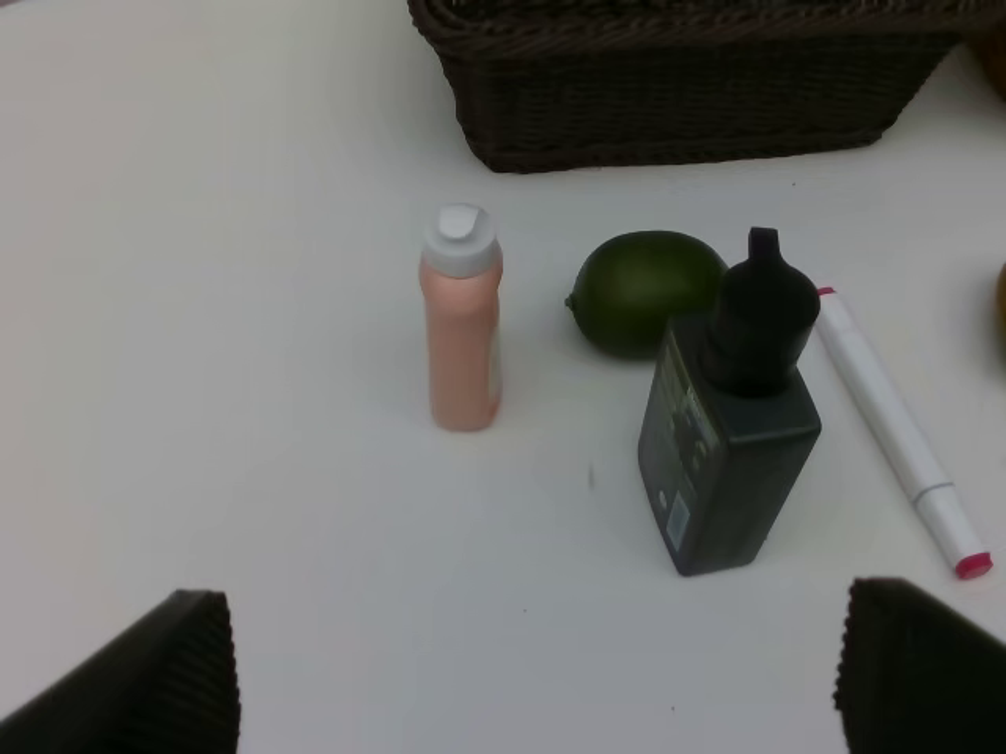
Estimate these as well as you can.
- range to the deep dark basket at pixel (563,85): 48.3 centimetres
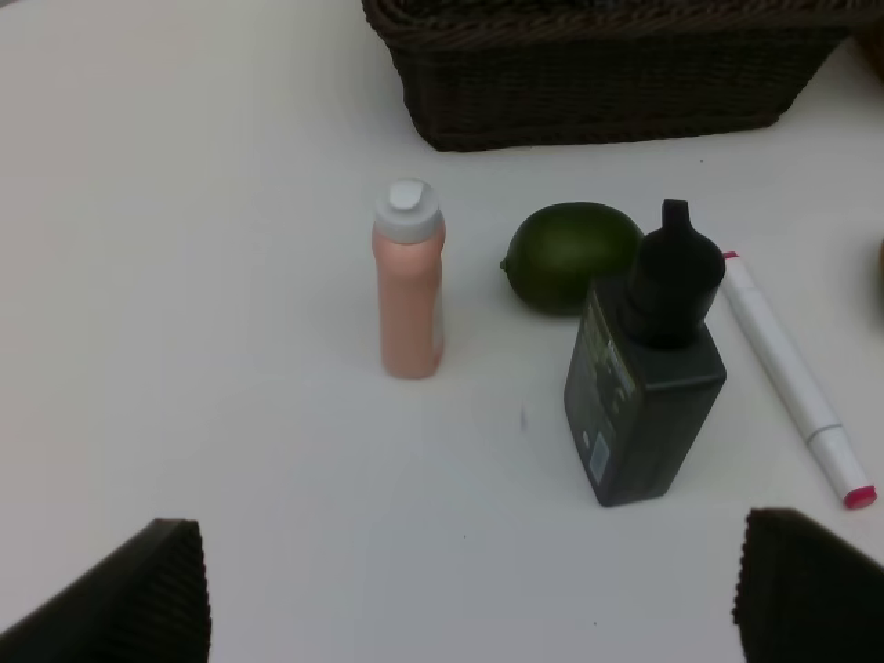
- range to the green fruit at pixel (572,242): 43.1 centimetres
